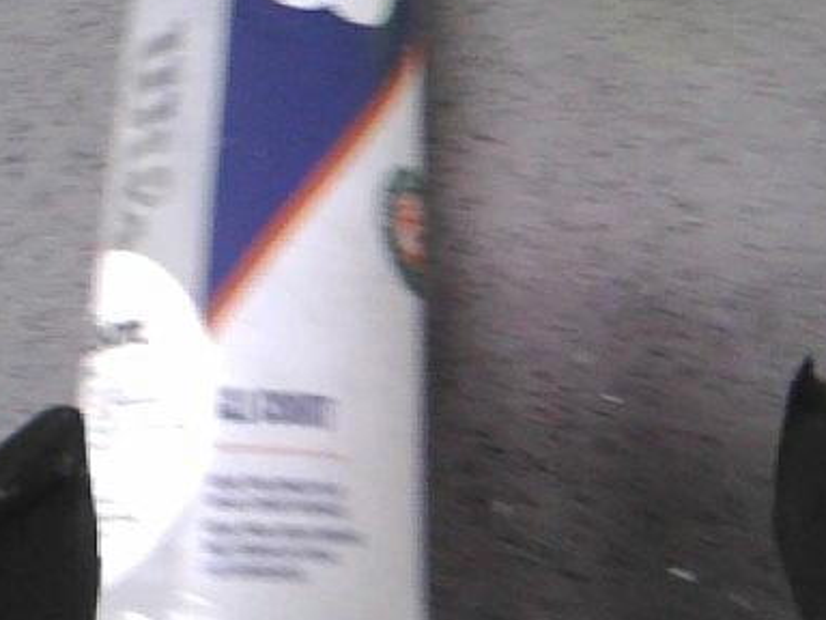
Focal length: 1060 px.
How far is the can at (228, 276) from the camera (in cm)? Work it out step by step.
Real span ≈ 7.1 cm
Endpoints: (93, 273), (416, 282)
Span in the image = √((416 - 93)² + (282 - 273)²) = 323 px
Distance = focal length · real span / span in the image = 1060 · 7.1 / 323 = 23.3 cm
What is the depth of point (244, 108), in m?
0.231
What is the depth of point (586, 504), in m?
0.268
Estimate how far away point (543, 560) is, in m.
0.262
